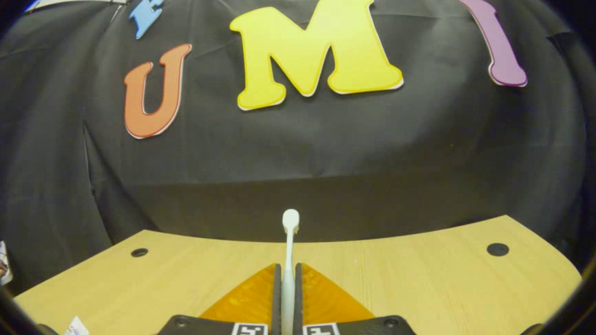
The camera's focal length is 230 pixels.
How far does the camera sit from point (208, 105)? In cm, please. 47.3 cm
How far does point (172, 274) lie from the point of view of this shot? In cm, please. 35.1 cm
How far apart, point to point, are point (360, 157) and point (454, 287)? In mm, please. 316 mm
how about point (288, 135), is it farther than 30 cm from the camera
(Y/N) Y
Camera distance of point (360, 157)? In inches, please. 15.8 in
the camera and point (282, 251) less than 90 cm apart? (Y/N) Y
